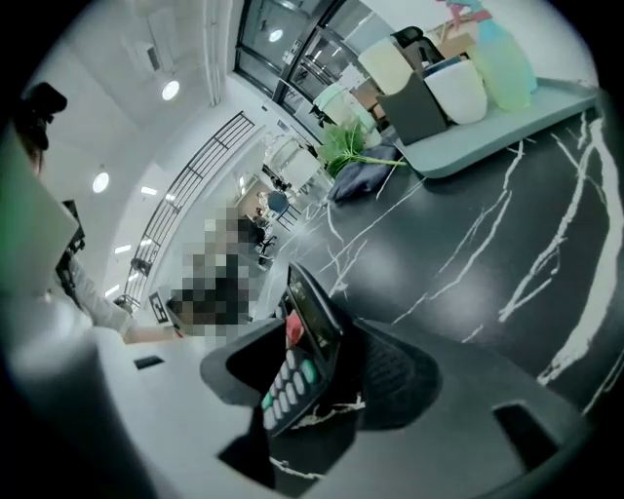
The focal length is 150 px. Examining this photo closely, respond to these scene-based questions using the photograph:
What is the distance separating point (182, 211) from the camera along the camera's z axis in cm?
354.9

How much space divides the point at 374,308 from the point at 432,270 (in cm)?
5.1

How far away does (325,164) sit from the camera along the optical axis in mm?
349

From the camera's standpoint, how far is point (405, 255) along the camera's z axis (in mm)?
113

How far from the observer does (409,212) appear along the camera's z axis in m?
0.134

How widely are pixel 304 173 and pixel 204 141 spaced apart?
561.6 centimetres

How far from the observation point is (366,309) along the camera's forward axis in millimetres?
112

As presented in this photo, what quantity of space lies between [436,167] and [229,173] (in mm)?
5374

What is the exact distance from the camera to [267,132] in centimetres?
396.3

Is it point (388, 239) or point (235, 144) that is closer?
point (388, 239)

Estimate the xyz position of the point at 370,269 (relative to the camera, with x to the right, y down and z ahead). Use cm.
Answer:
(5.0, 2.0, 13.4)

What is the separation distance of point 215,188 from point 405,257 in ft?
17.409

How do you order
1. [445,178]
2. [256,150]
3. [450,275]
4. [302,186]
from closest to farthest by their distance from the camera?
[450,275] → [445,178] → [302,186] → [256,150]

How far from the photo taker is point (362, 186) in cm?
22.0

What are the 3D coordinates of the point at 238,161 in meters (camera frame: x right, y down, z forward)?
(-2.456, -2.728, 3.895)

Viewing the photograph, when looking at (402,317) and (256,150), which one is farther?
(256,150)

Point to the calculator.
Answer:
[303,342]

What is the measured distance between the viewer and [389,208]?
0.530 feet
